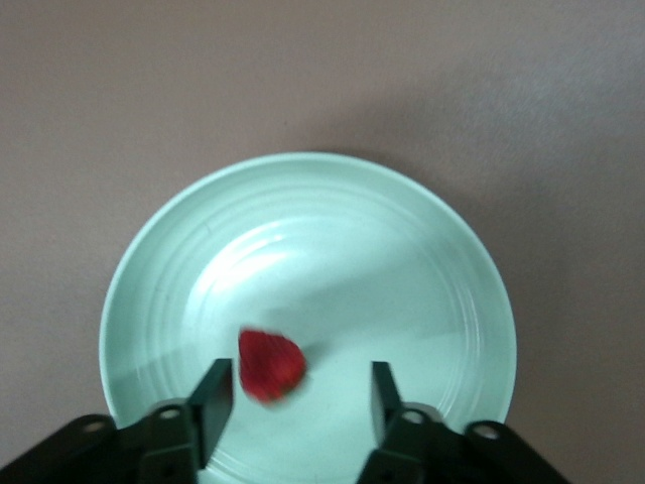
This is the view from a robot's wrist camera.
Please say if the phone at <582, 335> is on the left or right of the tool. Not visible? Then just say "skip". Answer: skip
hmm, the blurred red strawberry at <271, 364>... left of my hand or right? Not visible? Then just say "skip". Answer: left
